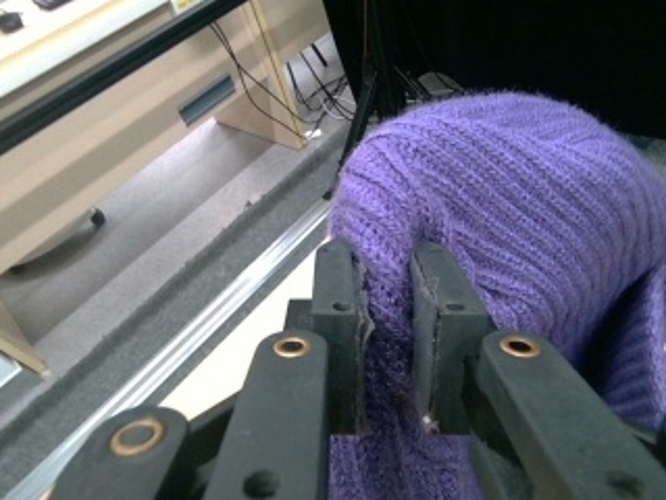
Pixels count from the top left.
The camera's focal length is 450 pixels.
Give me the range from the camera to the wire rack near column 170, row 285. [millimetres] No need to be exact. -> Not in view
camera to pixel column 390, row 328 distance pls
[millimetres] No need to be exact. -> 97 mm
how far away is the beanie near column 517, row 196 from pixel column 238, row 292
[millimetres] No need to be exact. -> 1301 mm
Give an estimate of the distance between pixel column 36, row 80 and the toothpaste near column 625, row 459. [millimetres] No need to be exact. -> Not visible
